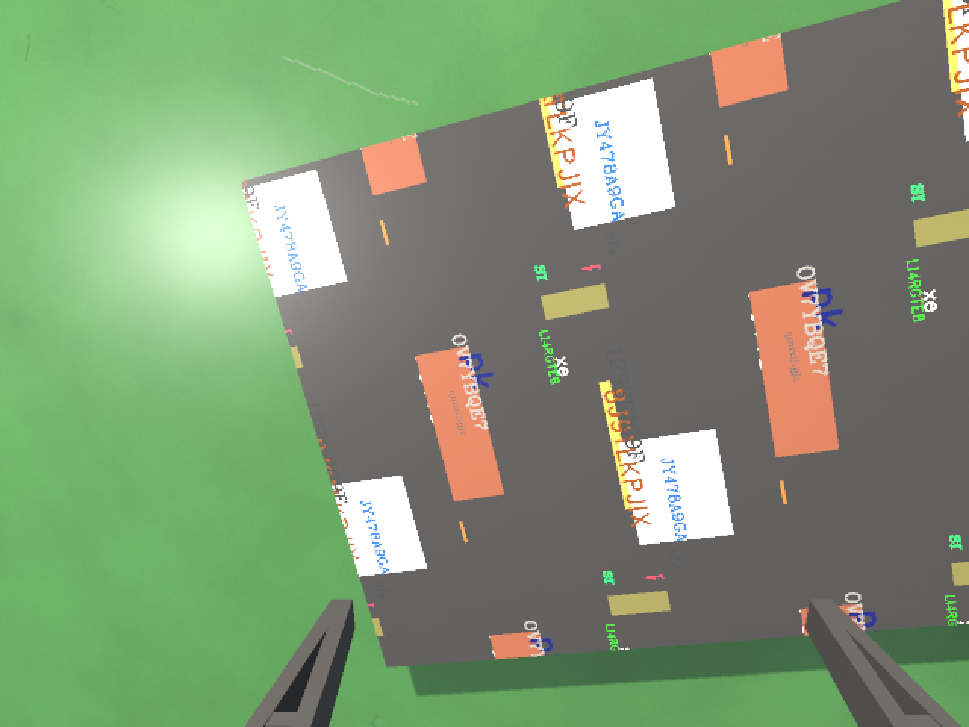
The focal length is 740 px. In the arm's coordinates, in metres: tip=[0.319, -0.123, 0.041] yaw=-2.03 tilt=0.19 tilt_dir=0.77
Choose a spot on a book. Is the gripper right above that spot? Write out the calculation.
Book: at (650, 349)
Spot straight below the gripper: (613, 387)
Error right in the picture ≈ 0.010 m
Error up in the picture ≈ 0.012 m
Picture right, in the arm's axes = (cos(yaw), sin(yaw)) = (cos(-2.03), sin(-2.03)) = (-0.443, -0.896)
Picture up, in the arm's axes = (-sin(yaw), cos(yaw)) = (0.896, -0.443)
Move = error right × picture right + error up × picture up = 0.010 × (-0.443, -0.896) + 0.012 × (0.896, -0.443) = (0.006, -0.014) m
Goal = tip + move = (0.319, -0.123) + (0.006, -0.014) = (0.325, -0.137) m
Distance to move = √(0.006² + (-0.014)²) = 0.015 m
Lined up (within 0.02 m)? 0.015 < 0.02, so yes
